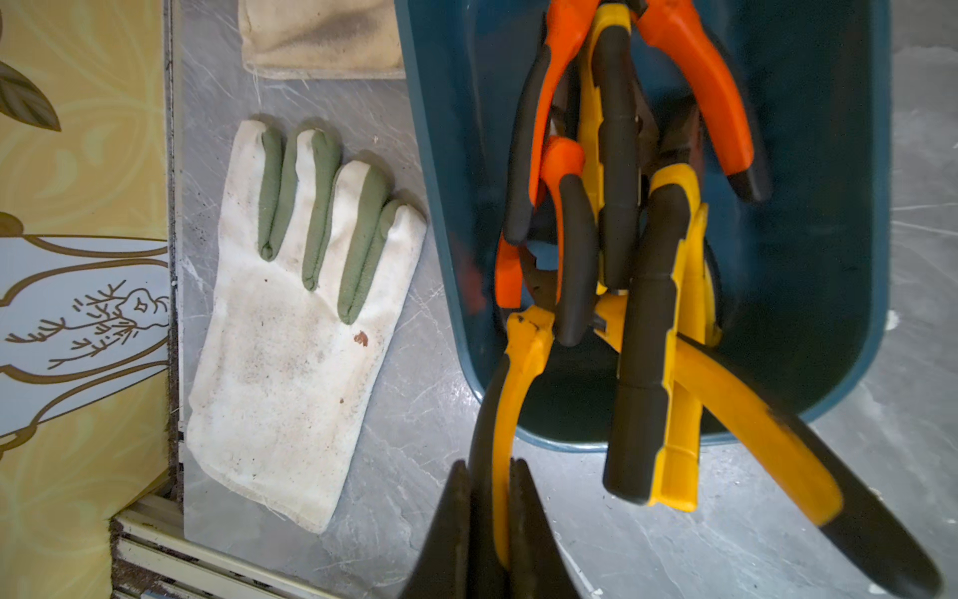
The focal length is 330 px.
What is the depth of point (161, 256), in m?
0.30
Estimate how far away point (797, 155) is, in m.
0.14
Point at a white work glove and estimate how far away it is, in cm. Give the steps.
Pixel: (301, 331)
Opposite edges: (248, 498), (339, 148)
Size in the image = √((339 − 248)² + (498 − 148)²) = 362 px
Physical size ≈ 26.0 cm
Depth = focal length × physical size / size in the image = 330 × 26.0 / 362 = 23.7 cm
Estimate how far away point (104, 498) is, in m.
0.30
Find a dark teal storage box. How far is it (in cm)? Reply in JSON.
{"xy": [803, 248], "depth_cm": 14.6}
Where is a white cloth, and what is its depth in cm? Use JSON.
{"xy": [304, 38], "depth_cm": 20.3}
